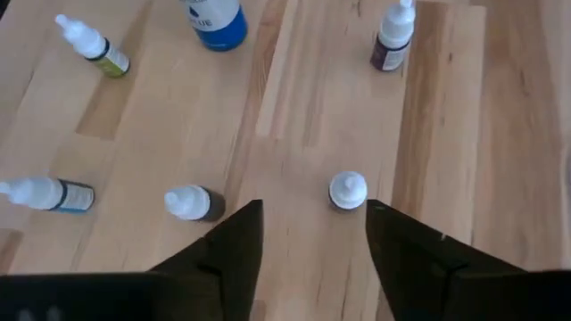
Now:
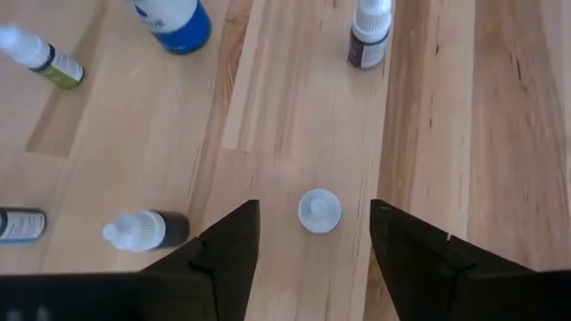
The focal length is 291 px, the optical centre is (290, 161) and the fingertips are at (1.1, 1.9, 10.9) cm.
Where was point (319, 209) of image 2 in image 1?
[352, 184]
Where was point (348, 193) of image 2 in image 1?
[369, 178]
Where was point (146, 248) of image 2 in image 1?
[195, 218]
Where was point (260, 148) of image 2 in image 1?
[290, 136]
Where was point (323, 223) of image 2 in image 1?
[353, 198]
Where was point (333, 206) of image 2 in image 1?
[362, 184]
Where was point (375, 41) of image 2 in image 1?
[398, 47]
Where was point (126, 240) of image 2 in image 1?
[182, 207]
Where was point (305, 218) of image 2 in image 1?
[337, 194]
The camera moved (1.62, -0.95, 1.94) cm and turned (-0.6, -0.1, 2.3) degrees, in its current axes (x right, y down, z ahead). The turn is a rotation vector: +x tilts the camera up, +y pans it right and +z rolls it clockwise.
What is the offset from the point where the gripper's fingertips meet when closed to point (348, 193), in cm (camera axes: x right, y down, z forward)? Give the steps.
In image 1: (369, 178)
Lens distortion: small
Without the rotation = (369, 178) rotated by (0.6, 0.1, -2.3) degrees = (370, 172)
Parallax in x = 370 − 348 = 22 px
Pixels from centre = 370 − 290 = 80 px
Depth = (focal length × move right − pixels from centre × move ahead) / parallax = (291 × 1.62 − 80 × 1.94) / 22 = (471.42 − 155.2) / 22 = 316.22 / 22 = 14.4 cm
Right of the camera = (x − centre x) × depth / focal length = (348 − 290) × 14.4 / 291 = 2.9 cm
Down from the camera = (y − centre y) × depth / focal length = (193 − 161) × 14.4 / 291 = 1.6 cm
Offset = (right, down, depth) − fingertips = (2.9, 1.6, 14.4) − (1.1, 1.9, 10.9) = (1.8, -0.3, 3.5) cm
Would the fingertips close on that exact spot? no
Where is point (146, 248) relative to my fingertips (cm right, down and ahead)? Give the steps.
In image 1: (195, 218)
Lens distortion: small
Without the rotation = (195, 218) rotated by (0.6, 0.1, -2.3) degrees = (198, 219)
Parallax in x = 198 − 146 = 52 px
Pixels from centre = 198 − 290 = -92 px
Depth = (focal length × move right − pixels from centre × move ahead) / parallax = (291 × 1.62 − (-92) × 1.94) / 52 = (471.42 − (-178.48)) / 52 = 649.9 / 52 = 12.5 cm
Right of the camera = (x − centre x) × depth / focal length = (146 − 290) × 12.5 / 291 = -6.2 cm
Down from the camera = (y − centre y) × depth / focal length = (248 − 161) × 12.5 / 291 = 3.7 cm
Offset = (right, down, depth) − fingertips = (-6.2, 3.7, 12.5) − (1.1, 1.9, 10.9) = (-7.3, 1.8, 1.6) cm
Would the fingertips close on that exact spot? no
